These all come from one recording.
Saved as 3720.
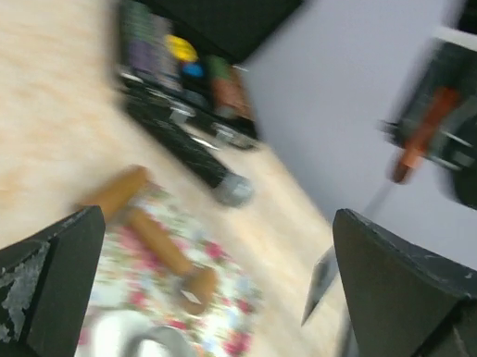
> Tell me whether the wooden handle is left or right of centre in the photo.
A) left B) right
A) left
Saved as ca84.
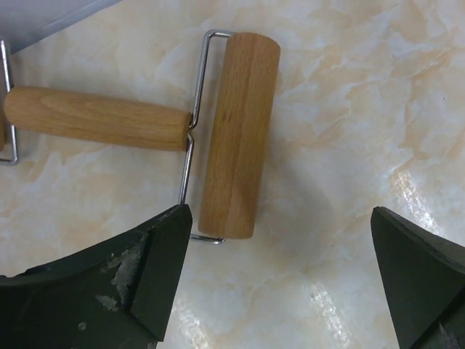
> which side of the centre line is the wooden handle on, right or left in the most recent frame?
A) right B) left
B) left
